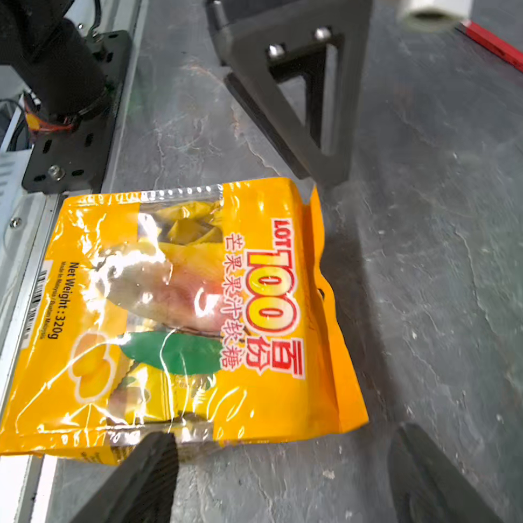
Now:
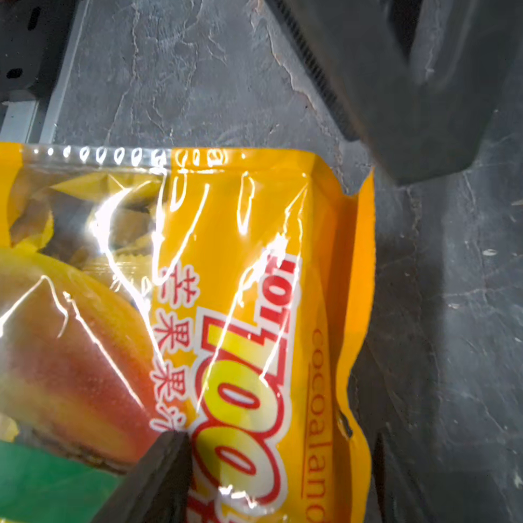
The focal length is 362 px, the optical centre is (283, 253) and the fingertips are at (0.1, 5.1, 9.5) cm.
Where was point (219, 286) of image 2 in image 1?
[253, 238]
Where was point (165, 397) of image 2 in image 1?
[230, 292]
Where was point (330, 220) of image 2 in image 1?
[299, 210]
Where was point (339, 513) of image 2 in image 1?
[321, 325]
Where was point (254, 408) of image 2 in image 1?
[279, 282]
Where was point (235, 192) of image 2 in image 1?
[255, 197]
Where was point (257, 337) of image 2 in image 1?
[276, 253]
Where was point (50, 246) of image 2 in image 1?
[158, 238]
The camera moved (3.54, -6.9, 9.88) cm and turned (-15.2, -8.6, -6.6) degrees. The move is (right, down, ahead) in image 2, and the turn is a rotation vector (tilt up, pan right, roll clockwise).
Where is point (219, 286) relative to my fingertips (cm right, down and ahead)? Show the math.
In image 1: (253, 238)
Lens distortion: small
Corrected for the turn = (253, 238) rotated by (15.2, 8.6, 6.6) degrees = (315, 138)
Disparity in y = 138 − 286 = -148 px
Pixels from centre = 138 − 253 = -115 px
Depth = (focal length × move down − pixels from centre × move ahead) ÷ disparity = (362 × (-6.9) − (-115) × 9.88) ÷ (-148) = (-2497.8 − (-1136.2)) ÷ (-148) = -1361.6 ÷ (-148) = 9.2 cm
Right of the camera = (x − centre x) × depth ÷ focal length = (219 − 283) × 9.2 ÷ 362 = -1.6 cm
Down from the camera = (y − centre y) × depth ÷ focal length = (286 − 253) × 9.2 ÷ 362 = 0.8 cm
From the fingertips = (right, down, depth) − fingertips = (-1.6, 0.8, 9.2) − (0.1, 5.1, 9.5) = (-1.7, -4.3, -0.3) cm
Would closing now pinch that exact spot? no
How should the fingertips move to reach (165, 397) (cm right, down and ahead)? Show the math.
In image 1: (230, 292)
Lens distortion: small
Corrected for the turn = (230, 292) rotated by (15.2, 8.6, 6.6) degrees = (286, 192)
Disparity in y = 192 − 397 = -205 px
Pixels from centre = 192 − 253 = -61 px
Depth = (focal length × move down − pixels from centre × move ahead) ÷ disparity = (362 × (-6.9) − (-61) × 9.88) ÷ (-205) = (-2497.8 − (-602.68)) ÷ (-205) = -1895.12 ÷ (-205) = 9.2 cm
Right of the camera ≈ -3.0 cm
Down from the camera ≈ 3.5 cm
From the fingertips = (right, down, depth) − fingertips = (-3.0, 3.5, 9.2) − (0.1, 5.1, 9.5) = (-3.1, -1.6, -0.3) cm
Would closing now pinch that exact spot? maybe
